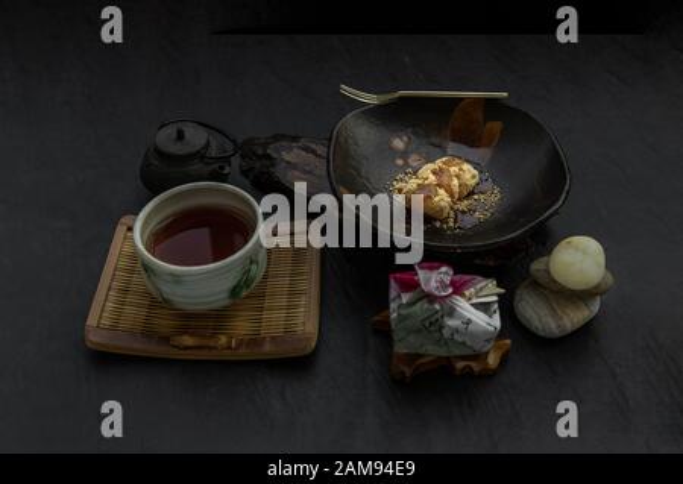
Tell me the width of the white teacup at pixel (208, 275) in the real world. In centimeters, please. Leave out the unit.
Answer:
7.9
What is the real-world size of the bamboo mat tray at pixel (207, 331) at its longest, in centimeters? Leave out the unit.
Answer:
14.5
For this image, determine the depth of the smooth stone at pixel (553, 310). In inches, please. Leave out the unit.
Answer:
35.7
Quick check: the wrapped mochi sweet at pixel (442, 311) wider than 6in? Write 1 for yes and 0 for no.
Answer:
0
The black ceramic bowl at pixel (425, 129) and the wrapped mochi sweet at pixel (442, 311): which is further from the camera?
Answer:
black ceramic bowl
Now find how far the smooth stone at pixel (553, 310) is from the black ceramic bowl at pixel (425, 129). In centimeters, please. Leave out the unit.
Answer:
17.4
